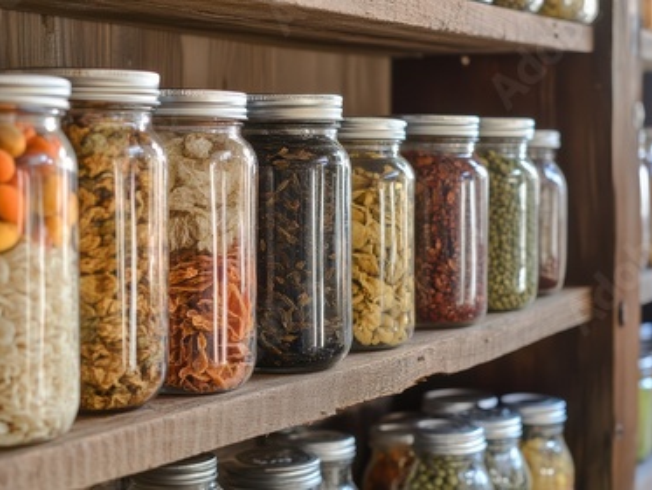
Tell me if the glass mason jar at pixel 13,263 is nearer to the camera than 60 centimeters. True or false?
false
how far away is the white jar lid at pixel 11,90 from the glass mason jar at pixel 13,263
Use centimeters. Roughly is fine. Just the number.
11
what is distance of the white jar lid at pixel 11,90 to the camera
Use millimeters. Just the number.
1288
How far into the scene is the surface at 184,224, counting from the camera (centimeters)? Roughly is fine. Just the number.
147
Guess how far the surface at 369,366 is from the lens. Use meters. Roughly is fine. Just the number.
1.64
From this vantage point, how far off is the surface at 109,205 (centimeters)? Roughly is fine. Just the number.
138
